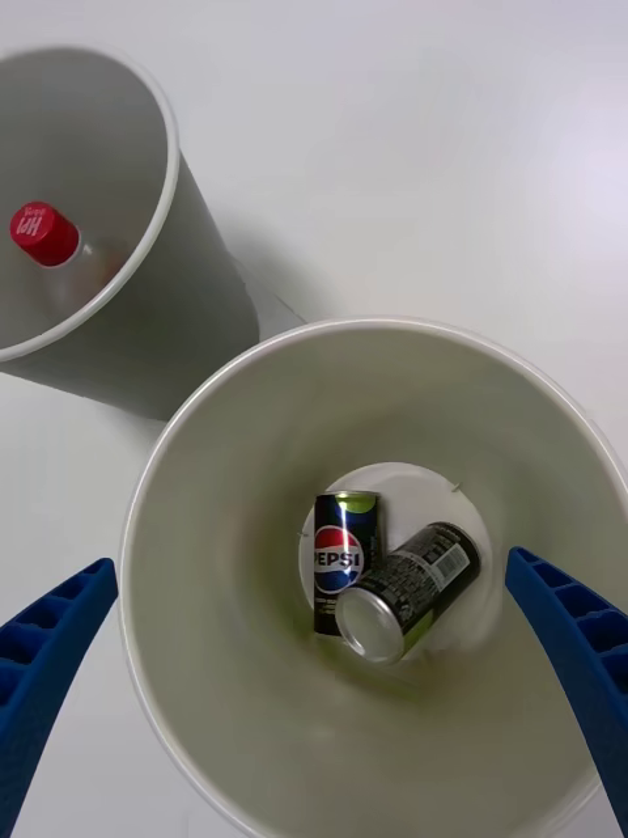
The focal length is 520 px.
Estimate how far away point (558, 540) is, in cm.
25.4
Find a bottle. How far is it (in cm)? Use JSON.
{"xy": [42, 232], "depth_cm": 29.4}
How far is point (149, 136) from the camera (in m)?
0.310
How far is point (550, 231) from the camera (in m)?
0.441
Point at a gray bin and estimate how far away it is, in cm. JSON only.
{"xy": [196, 316], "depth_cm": 34.3}
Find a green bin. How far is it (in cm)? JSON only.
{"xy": [221, 511], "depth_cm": 29.3}
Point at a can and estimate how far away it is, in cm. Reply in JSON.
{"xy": [343, 558], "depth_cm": 34.9}
